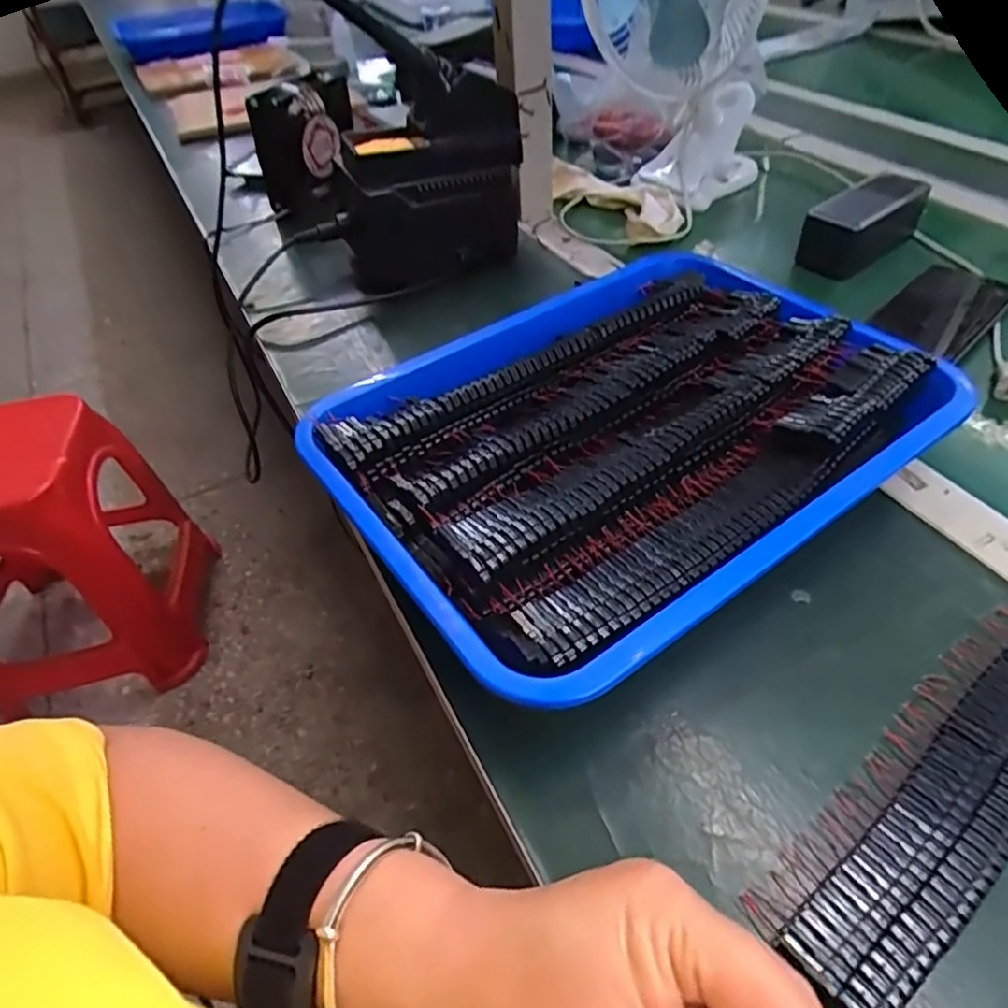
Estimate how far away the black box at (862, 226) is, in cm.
60.4
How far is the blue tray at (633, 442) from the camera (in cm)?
41.6
